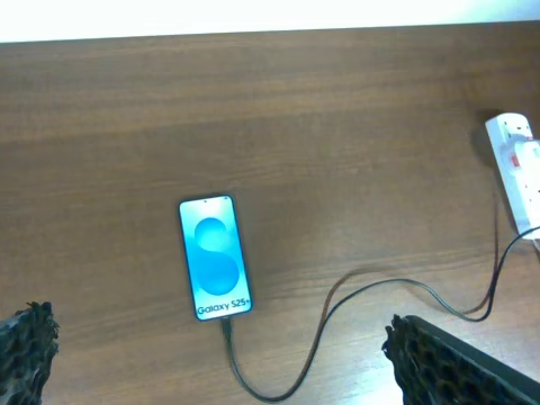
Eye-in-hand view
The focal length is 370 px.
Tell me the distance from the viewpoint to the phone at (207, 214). It's about 49.7 cm away.
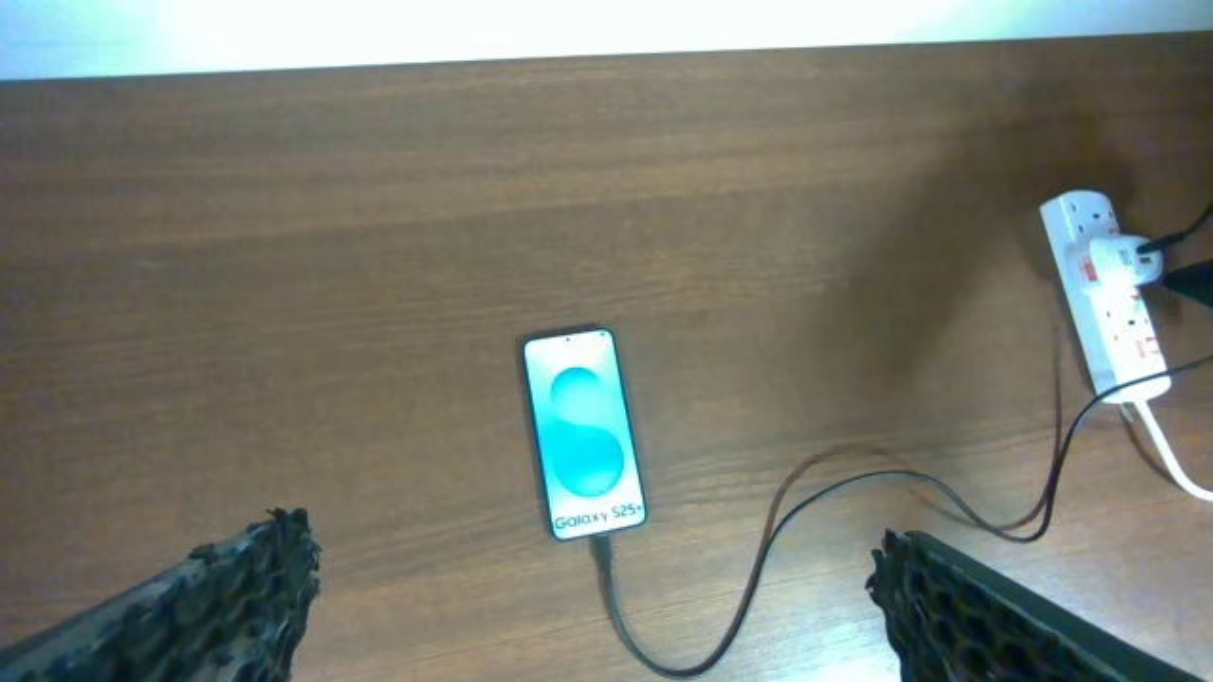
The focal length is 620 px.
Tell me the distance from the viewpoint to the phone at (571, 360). It's about 49.7 cm away.
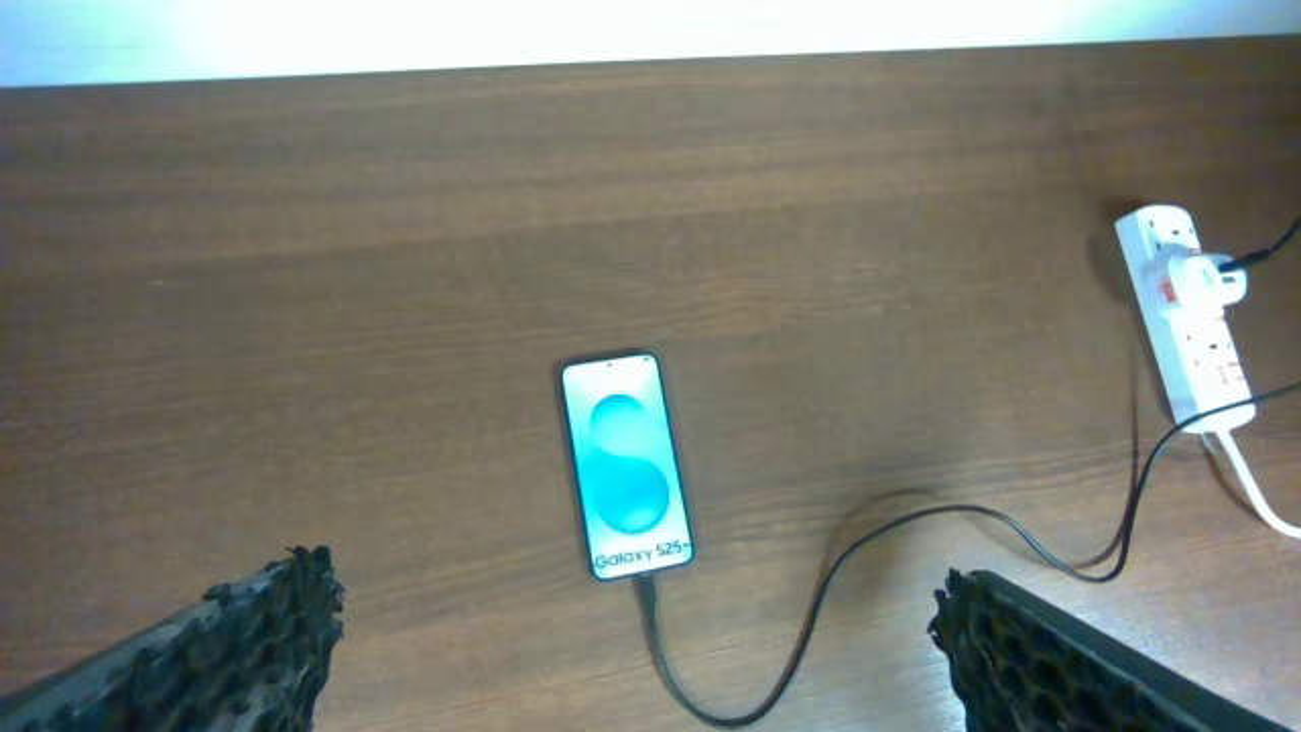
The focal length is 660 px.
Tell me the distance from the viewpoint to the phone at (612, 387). It's about 49.7 cm away.
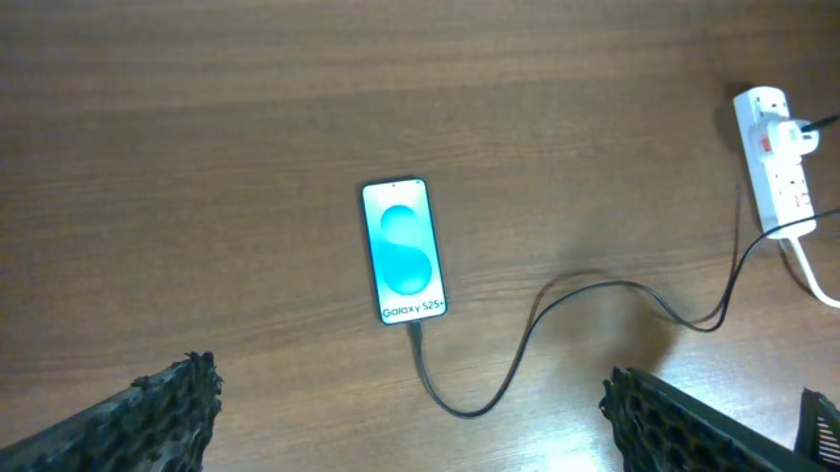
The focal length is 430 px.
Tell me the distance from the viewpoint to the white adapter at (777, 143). It's about 53.4 cm away.
